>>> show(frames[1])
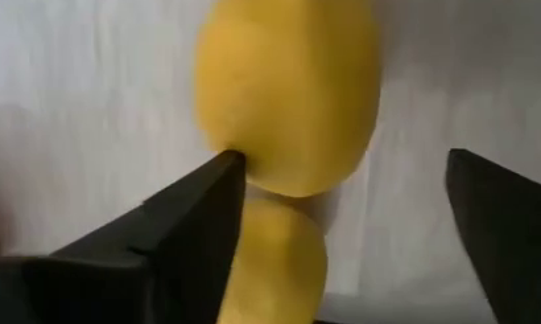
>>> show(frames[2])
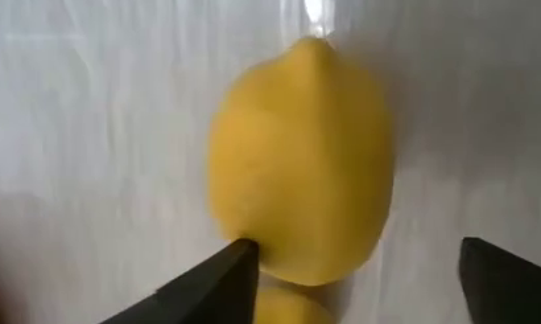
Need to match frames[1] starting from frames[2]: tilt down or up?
Down.
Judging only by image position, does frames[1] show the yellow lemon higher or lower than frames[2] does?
Higher.
